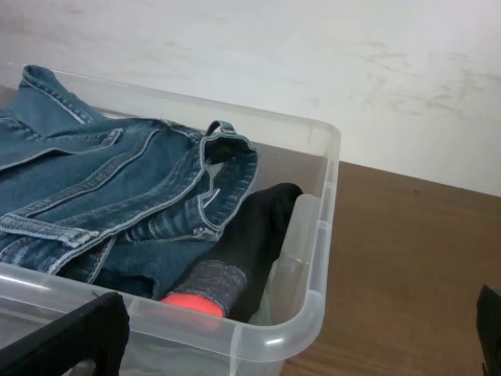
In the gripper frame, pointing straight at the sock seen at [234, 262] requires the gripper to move down.
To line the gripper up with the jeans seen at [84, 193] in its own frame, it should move 0.147 m left and 0.034 m down.
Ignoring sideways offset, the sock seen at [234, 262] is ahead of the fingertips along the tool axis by 0.115 m.
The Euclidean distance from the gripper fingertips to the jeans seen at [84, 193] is 0.209 m.
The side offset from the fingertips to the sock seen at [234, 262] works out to 0.037 m left.
